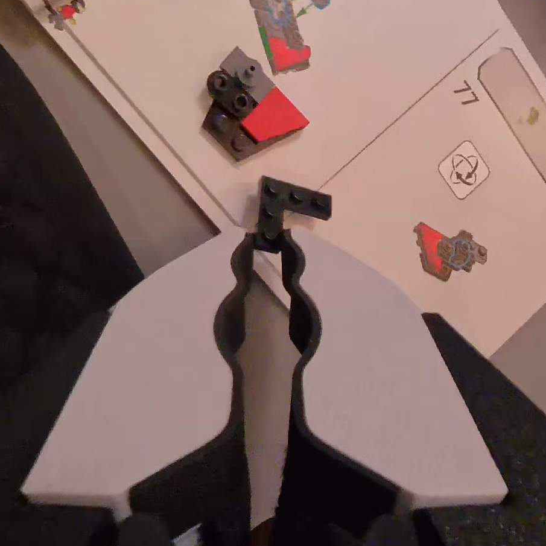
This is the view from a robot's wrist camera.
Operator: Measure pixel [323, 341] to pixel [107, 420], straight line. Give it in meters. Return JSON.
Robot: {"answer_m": 0.038}
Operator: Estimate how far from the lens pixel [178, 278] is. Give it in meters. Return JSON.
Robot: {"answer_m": 0.104}
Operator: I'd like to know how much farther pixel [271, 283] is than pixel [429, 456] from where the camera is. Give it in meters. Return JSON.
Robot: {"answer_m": 0.094}
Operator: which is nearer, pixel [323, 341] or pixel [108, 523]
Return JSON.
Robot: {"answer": "pixel [108, 523]"}
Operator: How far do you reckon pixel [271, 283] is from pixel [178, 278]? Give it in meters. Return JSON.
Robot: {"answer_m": 0.062}
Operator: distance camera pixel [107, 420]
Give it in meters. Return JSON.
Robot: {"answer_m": 0.074}
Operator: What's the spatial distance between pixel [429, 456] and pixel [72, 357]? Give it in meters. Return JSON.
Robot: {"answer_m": 0.060}
